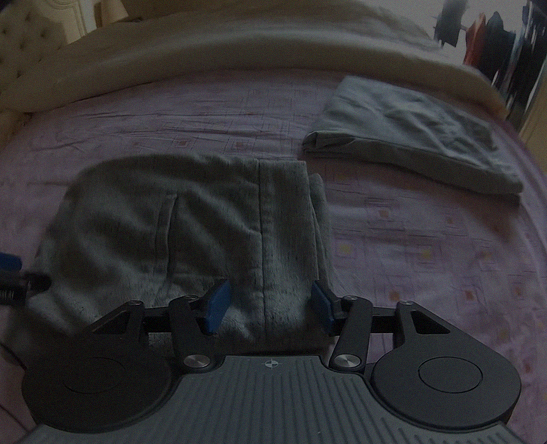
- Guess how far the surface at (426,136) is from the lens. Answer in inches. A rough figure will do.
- about 11 inches
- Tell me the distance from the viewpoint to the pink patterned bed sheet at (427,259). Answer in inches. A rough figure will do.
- about 8 inches
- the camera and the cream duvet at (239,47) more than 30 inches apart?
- no
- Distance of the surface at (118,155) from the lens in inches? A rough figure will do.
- about 13 inches
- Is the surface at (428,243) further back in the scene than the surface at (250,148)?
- no
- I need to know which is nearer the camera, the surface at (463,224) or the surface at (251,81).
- the surface at (463,224)
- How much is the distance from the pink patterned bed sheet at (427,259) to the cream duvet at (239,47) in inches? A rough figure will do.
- about 22 inches
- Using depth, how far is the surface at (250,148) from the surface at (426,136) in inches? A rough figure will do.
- about 9 inches
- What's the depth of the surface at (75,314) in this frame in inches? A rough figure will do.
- about 5 inches
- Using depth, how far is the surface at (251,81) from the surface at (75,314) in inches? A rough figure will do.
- about 19 inches
